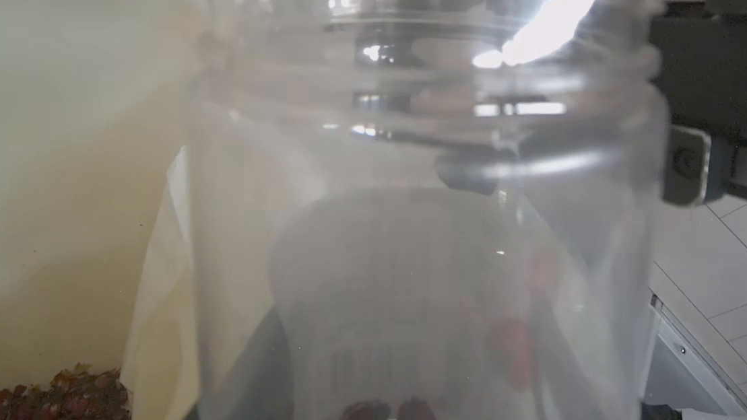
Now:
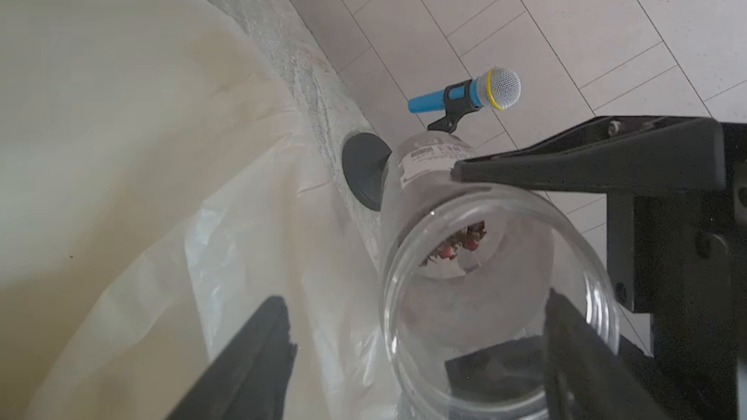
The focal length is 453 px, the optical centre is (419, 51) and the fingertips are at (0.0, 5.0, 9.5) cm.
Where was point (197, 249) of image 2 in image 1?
[179, 189]
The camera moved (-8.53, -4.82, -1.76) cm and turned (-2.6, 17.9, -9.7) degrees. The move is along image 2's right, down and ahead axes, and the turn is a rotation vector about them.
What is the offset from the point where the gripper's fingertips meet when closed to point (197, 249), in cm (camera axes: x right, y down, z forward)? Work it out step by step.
Match in image 1: (179, 189)
Lens distortion: small
Corrected for the turn = (179, 189) rotated by (2.6, -17.9, 9.7) degrees = (-68, 134)
Disparity in x = -68 - 197 = -265 px
Pixels from centre = -68 - 419 = -487 px
Depth = (focal length * move right - pixels from centre * move ahead) / disparity = (453 * (-8.53) - (-487) * (-1.76)) / (-265) = (-3864.09 - 857.12) / (-265) = -4721.21 / (-265) = 17.8 cm
Right of the camera ≈ -8.7 cm
Down from the camera ≈ 7.3 cm
From the fingertips = (right, down, depth) - fingertips = (-8.7, 7.3, 17.8) - (0.0, 5.0, 9.5) = (-8.7, 2.3, 8.3) cm
Is that point where the fingertips would close? no
